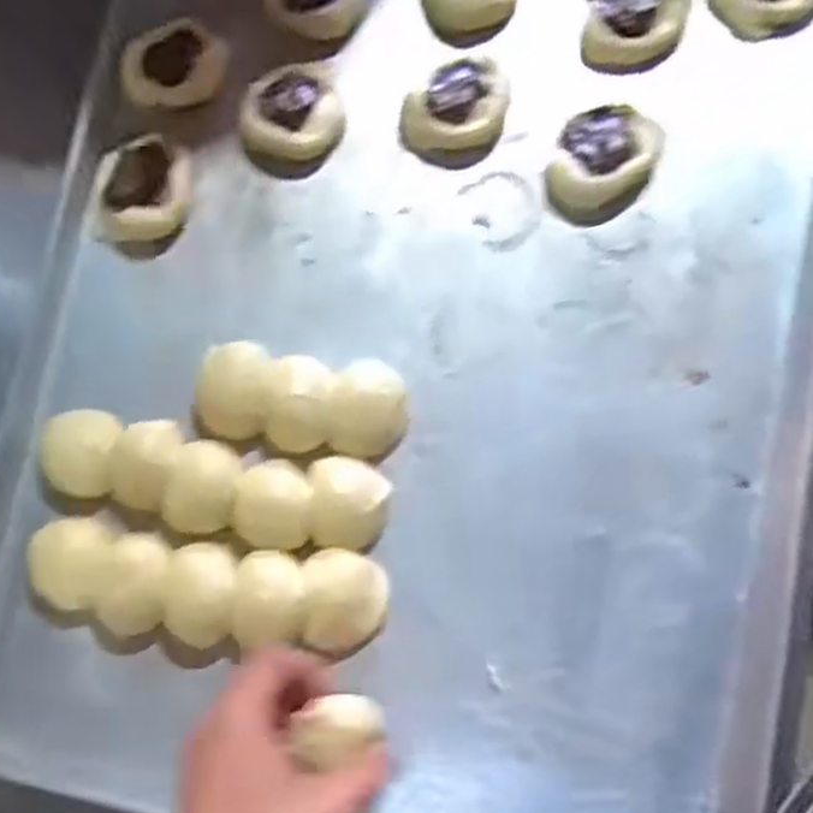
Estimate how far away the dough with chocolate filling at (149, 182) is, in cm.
56.1
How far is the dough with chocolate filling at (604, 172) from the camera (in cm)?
53.9
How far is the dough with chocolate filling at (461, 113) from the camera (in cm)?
54.9
